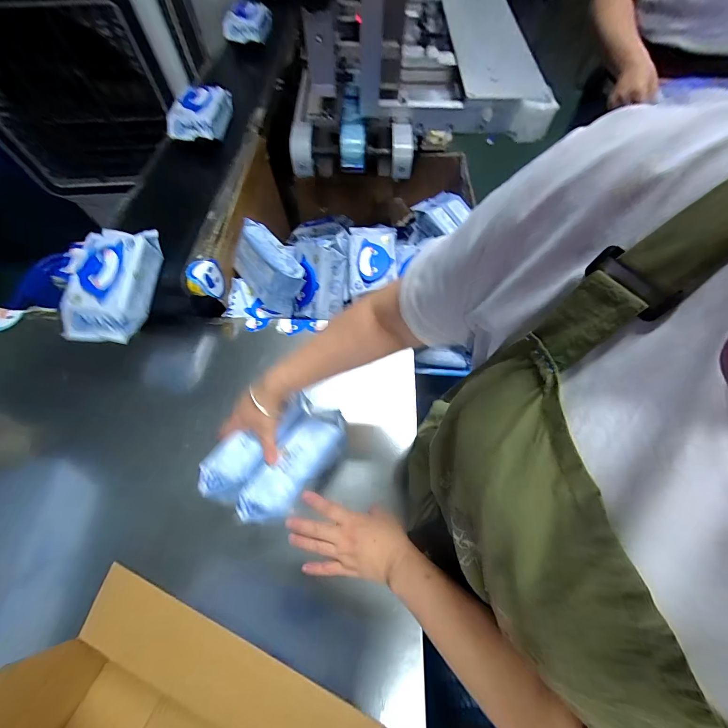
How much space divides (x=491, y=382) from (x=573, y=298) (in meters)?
0.071

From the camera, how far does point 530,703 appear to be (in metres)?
0.270

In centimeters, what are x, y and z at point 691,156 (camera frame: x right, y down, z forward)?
(14.2, -9.0, 14.3)

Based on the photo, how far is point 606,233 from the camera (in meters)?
0.162

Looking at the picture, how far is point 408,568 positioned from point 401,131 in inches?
34.02

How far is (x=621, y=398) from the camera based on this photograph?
0.160 meters

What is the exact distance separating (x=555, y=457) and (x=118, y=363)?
0.971 meters

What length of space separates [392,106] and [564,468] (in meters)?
0.858

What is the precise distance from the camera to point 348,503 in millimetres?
570

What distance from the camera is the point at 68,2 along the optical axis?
107.2 centimetres

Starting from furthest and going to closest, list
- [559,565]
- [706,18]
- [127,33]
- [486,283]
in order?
[127,33] > [706,18] > [486,283] > [559,565]

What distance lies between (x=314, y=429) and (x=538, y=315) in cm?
37.9

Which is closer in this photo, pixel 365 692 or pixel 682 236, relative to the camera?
pixel 682 236

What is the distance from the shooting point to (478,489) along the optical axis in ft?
0.719

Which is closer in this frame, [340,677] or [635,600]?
[635,600]

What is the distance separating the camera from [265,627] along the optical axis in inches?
24.03

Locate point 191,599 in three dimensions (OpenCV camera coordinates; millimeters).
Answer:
(-309, 422, 590)

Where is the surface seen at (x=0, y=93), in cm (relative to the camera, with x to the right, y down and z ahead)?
(-141.7, -105.4, 128.5)

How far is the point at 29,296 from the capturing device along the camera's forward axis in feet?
4.471

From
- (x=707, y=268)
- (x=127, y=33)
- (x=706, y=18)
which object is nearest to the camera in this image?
(x=707, y=268)

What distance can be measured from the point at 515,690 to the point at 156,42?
1956 mm

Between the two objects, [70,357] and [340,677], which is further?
[70,357]

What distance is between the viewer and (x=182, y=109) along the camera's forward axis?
942mm
